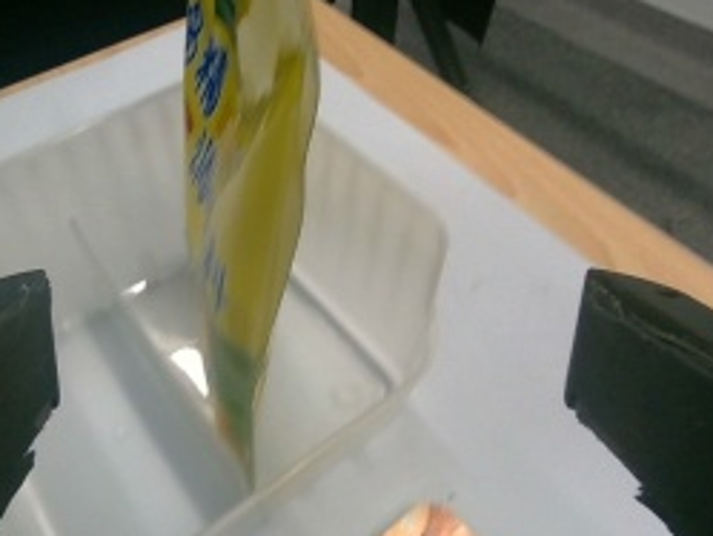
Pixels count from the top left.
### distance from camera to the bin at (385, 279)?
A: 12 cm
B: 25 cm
B: 25 cm

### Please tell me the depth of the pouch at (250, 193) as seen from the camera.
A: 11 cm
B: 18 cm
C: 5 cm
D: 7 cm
A: 11 cm

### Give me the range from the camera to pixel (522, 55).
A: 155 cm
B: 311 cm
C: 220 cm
A: 155 cm

